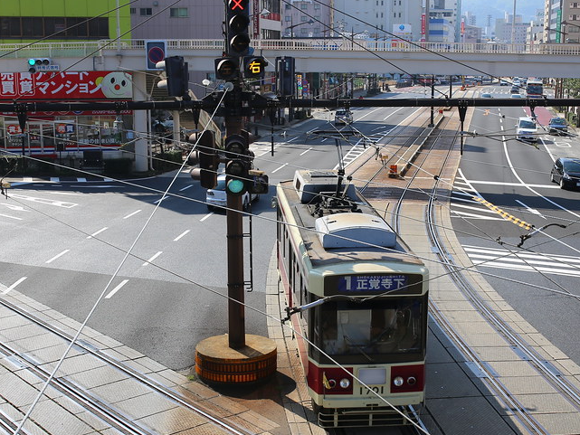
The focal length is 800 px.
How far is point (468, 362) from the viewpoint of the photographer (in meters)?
17.6

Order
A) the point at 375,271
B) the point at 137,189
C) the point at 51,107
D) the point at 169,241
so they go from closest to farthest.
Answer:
the point at 375,271 < the point at 51,107 < the point at 169,241 < the point at 137,189

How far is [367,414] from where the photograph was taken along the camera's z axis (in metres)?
13.7

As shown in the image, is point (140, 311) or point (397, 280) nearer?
point (397, 280)

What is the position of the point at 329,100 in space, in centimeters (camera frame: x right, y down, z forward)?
(88, -256, 1766)

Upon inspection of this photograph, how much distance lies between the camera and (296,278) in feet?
51.2

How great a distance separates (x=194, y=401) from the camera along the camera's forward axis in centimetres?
1563

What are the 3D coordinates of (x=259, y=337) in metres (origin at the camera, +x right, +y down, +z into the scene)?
(-0.68, 2.67, 17.77)

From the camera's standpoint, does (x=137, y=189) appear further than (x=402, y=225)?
Yes

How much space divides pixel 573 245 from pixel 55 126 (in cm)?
3371

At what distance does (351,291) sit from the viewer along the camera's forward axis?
42.9ft

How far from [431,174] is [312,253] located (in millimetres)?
31069

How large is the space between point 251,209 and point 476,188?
14.7 m

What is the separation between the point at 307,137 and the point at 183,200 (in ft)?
89.4

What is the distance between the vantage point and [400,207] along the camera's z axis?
119ft

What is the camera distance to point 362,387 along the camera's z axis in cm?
1327

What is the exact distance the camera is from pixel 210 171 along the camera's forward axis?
1590cm

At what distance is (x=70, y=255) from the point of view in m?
27.7

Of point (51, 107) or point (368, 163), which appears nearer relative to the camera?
point (51, 107)

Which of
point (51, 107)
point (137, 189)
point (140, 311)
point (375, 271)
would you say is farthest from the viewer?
point (137, 189)

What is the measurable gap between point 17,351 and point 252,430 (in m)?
6.87

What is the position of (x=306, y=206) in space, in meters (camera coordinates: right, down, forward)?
(0.37, -0.24, 18.11)

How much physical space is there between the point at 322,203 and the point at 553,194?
2810 cm
